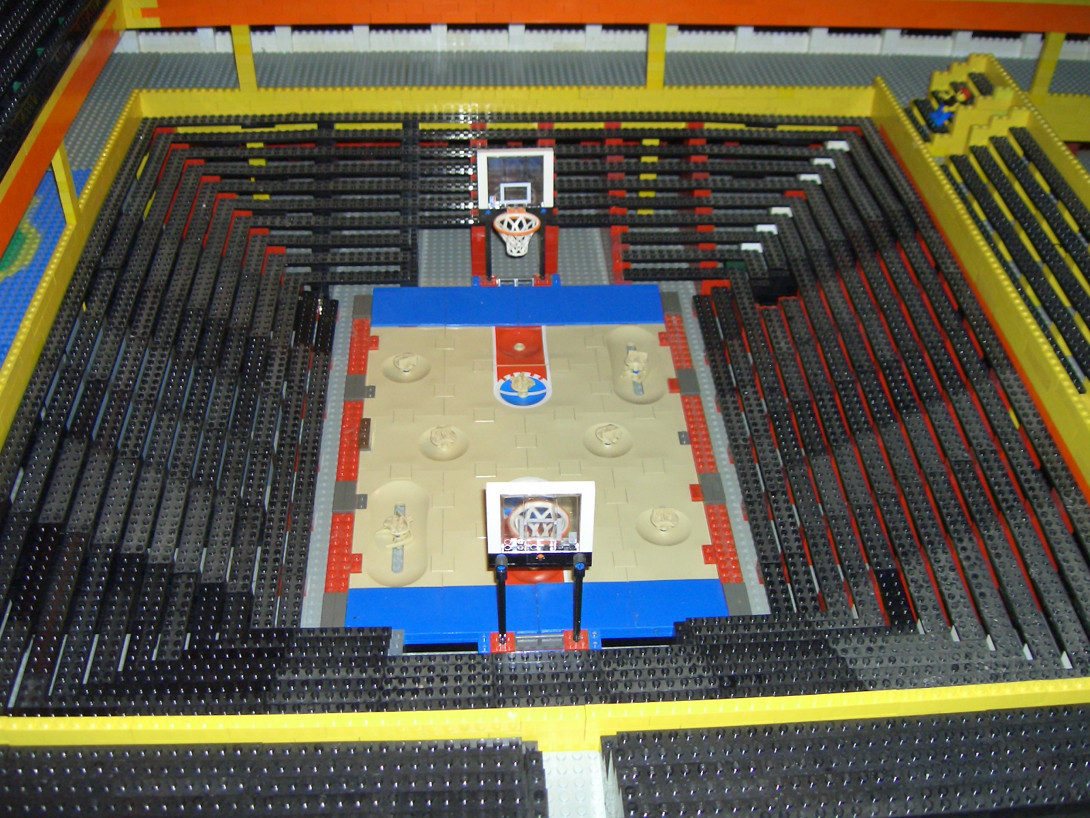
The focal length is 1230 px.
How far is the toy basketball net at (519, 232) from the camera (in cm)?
106.4
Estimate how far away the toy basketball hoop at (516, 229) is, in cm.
106.4
